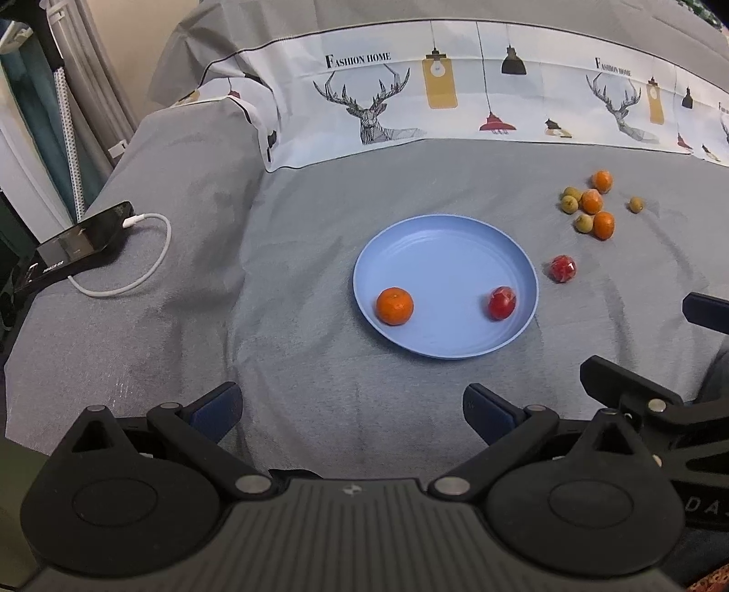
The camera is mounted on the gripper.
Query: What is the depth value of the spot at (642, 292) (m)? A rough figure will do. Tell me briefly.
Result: Measured from the camera, the spot at (642, 292) is 0.31 m away.
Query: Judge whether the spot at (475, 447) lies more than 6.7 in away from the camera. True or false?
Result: true
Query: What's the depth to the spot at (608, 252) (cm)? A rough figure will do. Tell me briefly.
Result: In camera coordinates, the spot at (608, 252) has a depth of 36 cm.
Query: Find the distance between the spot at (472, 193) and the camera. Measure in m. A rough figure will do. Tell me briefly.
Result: Seen from the camera, the spot at (472, 193) lies at a depth of 0.47 m.
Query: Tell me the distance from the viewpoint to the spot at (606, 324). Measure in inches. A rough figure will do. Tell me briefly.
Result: The distance between the lens and the spot at (606, 324) is 12 in.
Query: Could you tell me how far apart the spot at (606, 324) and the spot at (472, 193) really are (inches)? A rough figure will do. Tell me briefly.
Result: The 3D distance between the spot at (606, 324) and the spot at (472, 193) comes to 11 in.
